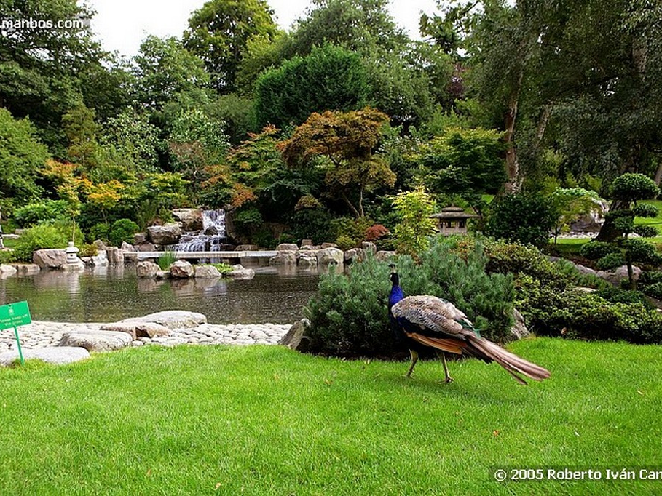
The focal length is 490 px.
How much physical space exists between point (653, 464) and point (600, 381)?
1.32m

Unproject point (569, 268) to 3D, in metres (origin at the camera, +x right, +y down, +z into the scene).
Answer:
(3.29, 0.29, 6.82)

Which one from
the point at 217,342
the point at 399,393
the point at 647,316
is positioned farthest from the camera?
the point at 217,342

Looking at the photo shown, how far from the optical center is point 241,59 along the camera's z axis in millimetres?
32600

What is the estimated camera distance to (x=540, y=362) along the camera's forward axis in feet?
12.8

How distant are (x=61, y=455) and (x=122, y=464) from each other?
33cm

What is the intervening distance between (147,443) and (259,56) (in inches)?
1150

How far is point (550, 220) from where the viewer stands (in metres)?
9.97

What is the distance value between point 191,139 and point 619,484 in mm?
23814

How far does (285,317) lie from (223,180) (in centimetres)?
1340

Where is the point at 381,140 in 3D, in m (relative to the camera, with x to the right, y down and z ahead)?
(2.12, -4.48, 20.33)

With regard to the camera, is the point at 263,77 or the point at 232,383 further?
the point at 263,77

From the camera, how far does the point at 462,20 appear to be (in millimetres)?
16081

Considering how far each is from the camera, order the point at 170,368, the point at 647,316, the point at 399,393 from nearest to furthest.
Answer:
the point at 399,393 < the point at 170,368 < the point at 647,316

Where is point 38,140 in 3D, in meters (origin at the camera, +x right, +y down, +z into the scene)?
(-13.74, -5.09, 22.53)

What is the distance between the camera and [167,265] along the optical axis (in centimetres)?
1473

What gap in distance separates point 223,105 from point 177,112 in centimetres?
271

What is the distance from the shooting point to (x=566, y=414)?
2.79m

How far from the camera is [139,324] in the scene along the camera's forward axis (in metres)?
6.44

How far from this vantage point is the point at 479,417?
9.11ft

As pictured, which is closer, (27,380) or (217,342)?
(27,380)

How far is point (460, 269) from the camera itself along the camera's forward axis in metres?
4.65

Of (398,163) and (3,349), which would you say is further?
(398,163)
